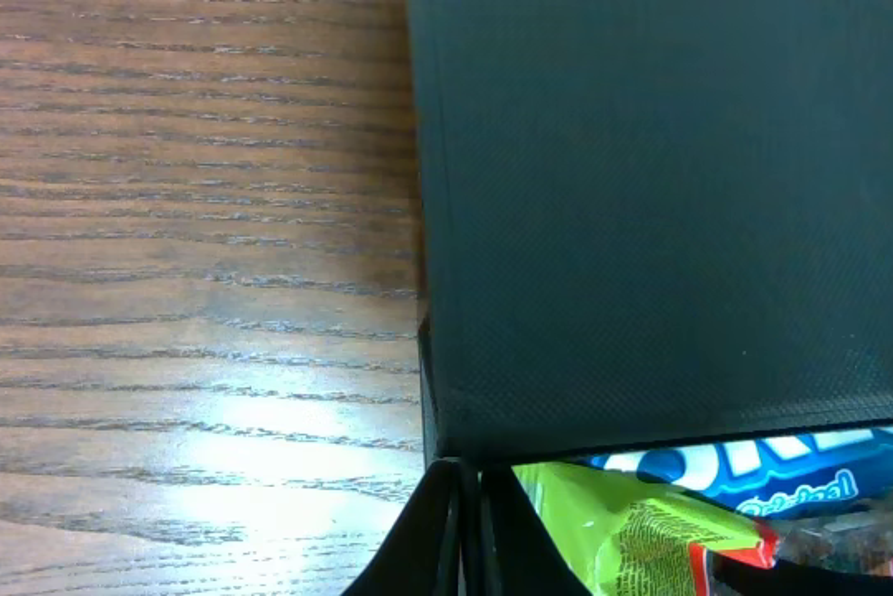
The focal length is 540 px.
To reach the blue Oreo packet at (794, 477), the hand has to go right.
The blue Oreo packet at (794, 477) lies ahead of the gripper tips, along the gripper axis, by 2.8 centimeters.
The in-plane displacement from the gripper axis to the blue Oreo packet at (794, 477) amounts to 8.2 centimeters right and 2.5 centimeters down.
